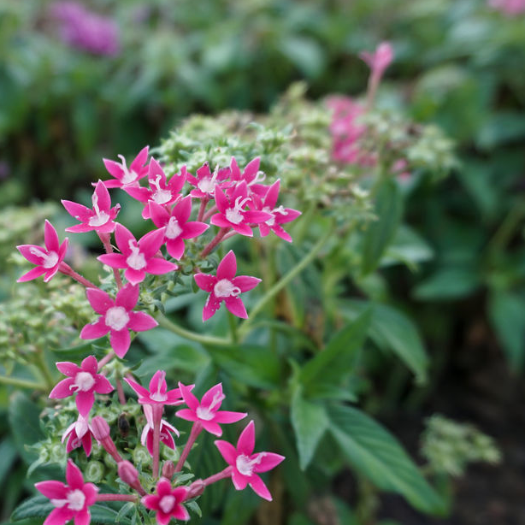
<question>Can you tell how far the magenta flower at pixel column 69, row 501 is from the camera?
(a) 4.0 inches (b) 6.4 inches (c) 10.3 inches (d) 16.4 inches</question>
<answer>(b) 6.4 inches</answer>
